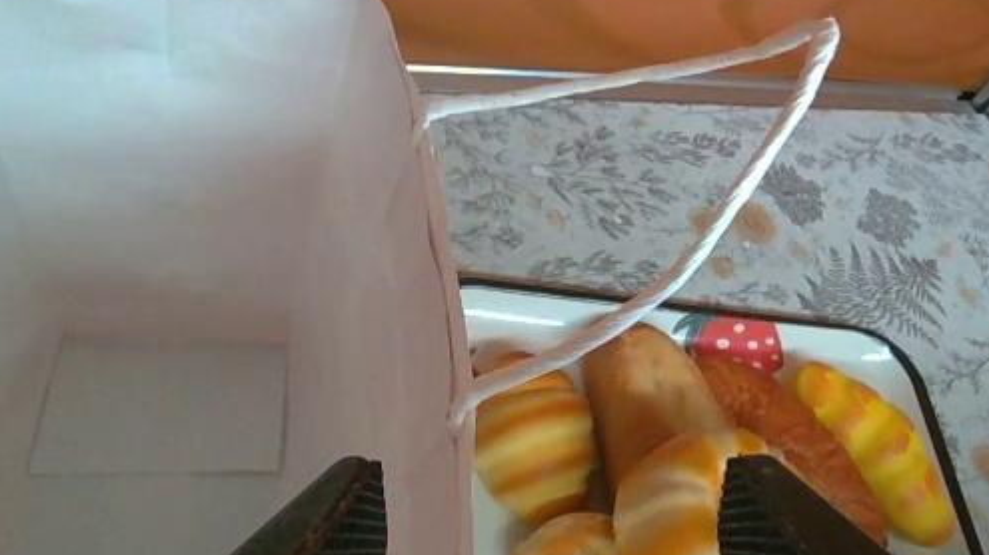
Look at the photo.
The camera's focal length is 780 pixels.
the yellow roll seen at (882, 446) side relative to gripper (left/right): right
left/right shift for the oval loaf seen at (652, 386): right 0.06 m
fingertip plane to the oval loaf seen at (652, 386): 0.27 m
